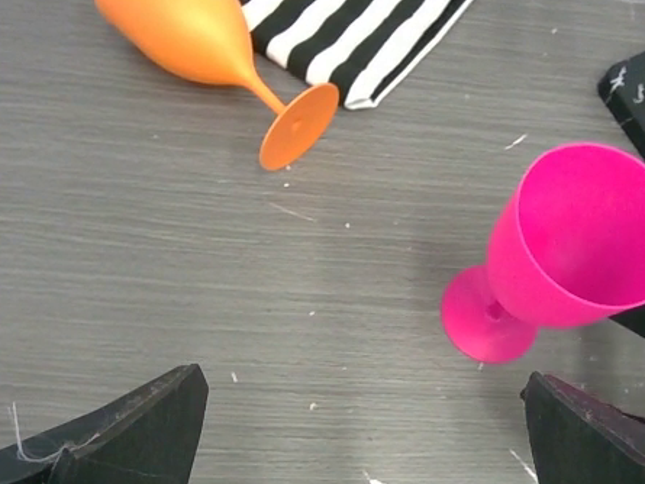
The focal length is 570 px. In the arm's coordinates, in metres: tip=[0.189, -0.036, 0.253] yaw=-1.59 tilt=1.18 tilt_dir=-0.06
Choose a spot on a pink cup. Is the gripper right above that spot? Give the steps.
Pink cup: at (586, 242)
Going straight down, the gripper lands at: (326, 448)
Error right in the image ≈ 0.140 m
Error up in the image ≈ 0.110 m
Image right, in the arm's axes = (cos(yaw), sin(yaw)) = (cos(-1.59), sin(-1.59)) = (-0.019, -1.000)
Image up, in the arm's axes = (-sin(yaw), cos(yaw)) = (1.000, -0.019)
Move = error right · image right + error up · image up = 0.140 · (-0.019, -1.000) + 0.110 · (1.000, -0.019) = (0.107, -0.142) m
Goal = tip + move = (0.189, -0.036) + (0.107, -0.142) = (0.296, -0.178) m
Distance to move = √(0.107² + (-0.142)²) = 0.178 m
Lined up (within 0.02 m)? 0.178 ≥ 0.02, so no
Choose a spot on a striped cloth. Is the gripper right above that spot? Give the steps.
Striped cloth: at (354, 28)
Going straight down, the gripper lands at: (326, 448)
Error right in the image ≈ 0.011 m
Error up in the image ≈ 0.332 m
Image right, in the arm's axes = (cos(yaw), sin(yaw)) = (cos(-1.59), sin(-1.59)) = (-0.019, -1.000)
Image up, in the arm's axes = (-sin(yaw), cos(yaw)) = (1.000, -0.019)
Move = error right · image right + error up · image up = 0.011 · (-0.019, -1.000) + 0.332 · (1.000, -0.019) = (0.332, -0.017) m
Goal = tip + move = (0.189, -0.036) + (0.332, -0.017) = (0.521, -0.053) m
Distance to move = √(0.332² + (-0.017)²) = 0.332 m
Lined up (within 0.02 m)? 0.332 ≥ 0.02, so no
